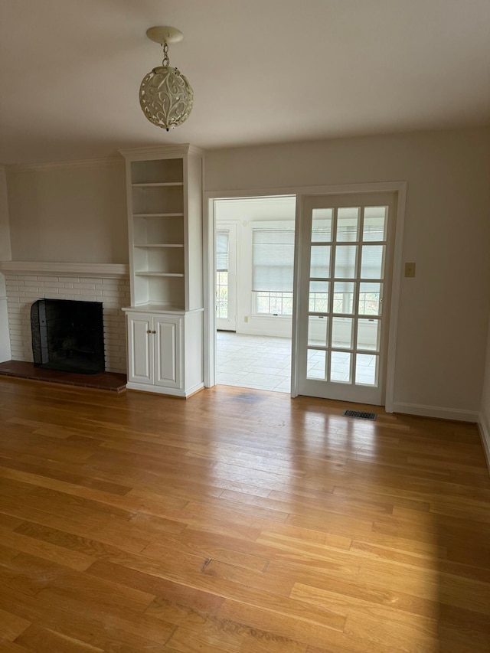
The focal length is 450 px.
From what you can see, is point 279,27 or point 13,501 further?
point 13,501

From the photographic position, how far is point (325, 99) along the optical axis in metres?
2.94

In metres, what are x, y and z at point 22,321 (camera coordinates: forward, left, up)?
(5.56, 2.78, 0.06)

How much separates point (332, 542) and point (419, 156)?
122 inches

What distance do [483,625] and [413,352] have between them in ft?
8.09

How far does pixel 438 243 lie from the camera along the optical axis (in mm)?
3785

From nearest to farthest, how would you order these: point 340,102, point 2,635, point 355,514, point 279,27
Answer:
point 2,635
point 279,27
point 355,514
point 340,102

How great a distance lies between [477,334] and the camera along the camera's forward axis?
3766 mm

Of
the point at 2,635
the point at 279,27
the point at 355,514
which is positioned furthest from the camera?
the point at 355,514

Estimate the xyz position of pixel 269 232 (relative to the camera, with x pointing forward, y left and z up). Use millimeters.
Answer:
(7867, -440, 1663)

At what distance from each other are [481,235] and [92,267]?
12.6 feet

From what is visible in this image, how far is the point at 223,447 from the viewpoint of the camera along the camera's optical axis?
3379mm

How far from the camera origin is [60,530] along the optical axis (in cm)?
236

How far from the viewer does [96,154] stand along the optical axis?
4.66m

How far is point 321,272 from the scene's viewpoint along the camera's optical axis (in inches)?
170

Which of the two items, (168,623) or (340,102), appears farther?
(340,102)

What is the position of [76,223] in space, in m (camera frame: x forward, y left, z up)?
(5.18, 1.96, 1.19)

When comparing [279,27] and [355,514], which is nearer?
[279,27]

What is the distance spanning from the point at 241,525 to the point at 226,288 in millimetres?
6277

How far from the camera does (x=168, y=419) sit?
3949 mm

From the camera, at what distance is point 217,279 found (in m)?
8.52

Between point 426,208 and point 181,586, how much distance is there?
336cm

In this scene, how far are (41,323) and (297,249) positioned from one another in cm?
318
